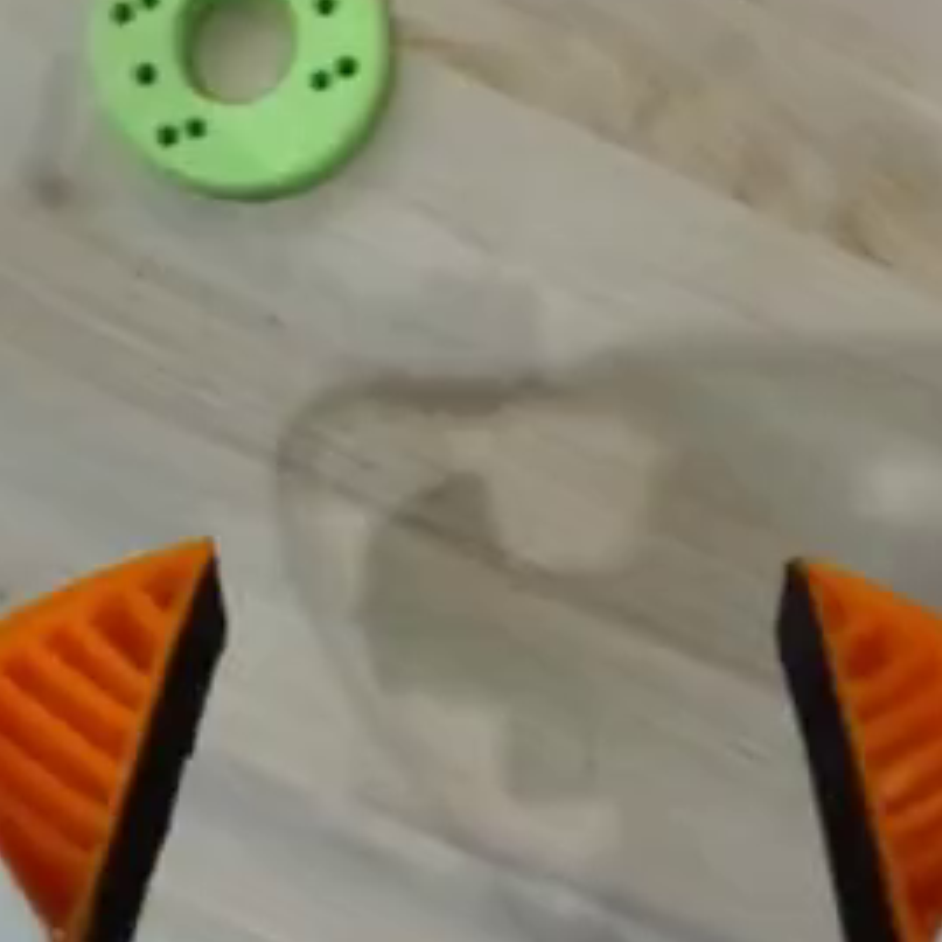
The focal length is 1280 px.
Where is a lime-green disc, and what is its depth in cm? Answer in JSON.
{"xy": [253, 148], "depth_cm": 38.7}
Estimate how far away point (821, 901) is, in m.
0.424
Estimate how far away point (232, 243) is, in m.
0.410
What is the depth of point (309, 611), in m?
0.422
